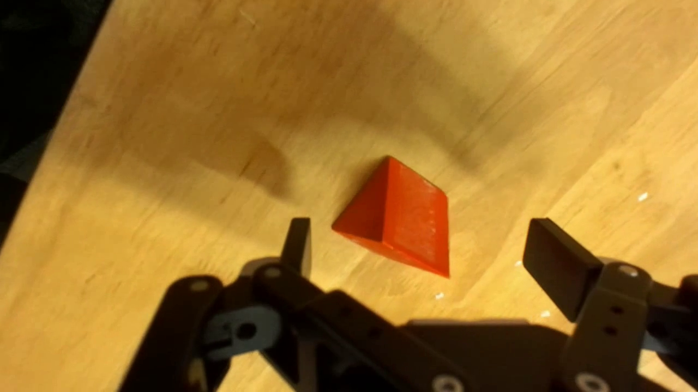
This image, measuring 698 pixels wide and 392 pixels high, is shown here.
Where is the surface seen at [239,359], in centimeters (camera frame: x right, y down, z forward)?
(-6.3, 9.1, 22.7)

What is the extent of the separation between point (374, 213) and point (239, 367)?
13.3 cm

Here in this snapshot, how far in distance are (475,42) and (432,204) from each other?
0.072m

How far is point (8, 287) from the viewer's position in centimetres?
17.4

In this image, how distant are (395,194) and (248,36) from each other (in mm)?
84

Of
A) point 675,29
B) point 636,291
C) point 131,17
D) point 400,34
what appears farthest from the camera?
point 675,29

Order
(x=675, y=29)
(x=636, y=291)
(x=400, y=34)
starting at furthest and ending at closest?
(x=675, y=29)
(x=400, y=34)
(x=636, y=291)

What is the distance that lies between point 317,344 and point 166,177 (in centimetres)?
10.8

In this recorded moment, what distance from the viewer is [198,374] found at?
0.082 m

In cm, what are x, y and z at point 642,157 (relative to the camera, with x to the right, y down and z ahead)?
(15.9, -2.2, 21.9)

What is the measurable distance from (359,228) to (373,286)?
0.204 feet

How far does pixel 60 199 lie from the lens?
0.525ft

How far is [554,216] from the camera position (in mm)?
226

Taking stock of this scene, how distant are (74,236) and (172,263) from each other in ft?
0.131

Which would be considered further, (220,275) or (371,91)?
(220,275)

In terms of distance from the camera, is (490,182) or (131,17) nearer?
(131,17)

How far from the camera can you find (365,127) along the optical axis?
0.570 ft

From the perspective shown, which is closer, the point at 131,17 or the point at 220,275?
the point at 131,17

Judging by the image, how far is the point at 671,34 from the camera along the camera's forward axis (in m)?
0.185

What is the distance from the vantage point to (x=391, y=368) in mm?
72

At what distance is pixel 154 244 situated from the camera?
0.588 ft

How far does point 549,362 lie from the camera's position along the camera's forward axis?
0.273ft

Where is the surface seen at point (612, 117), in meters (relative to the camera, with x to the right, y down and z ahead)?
(0.131, -0.041, 0.201)
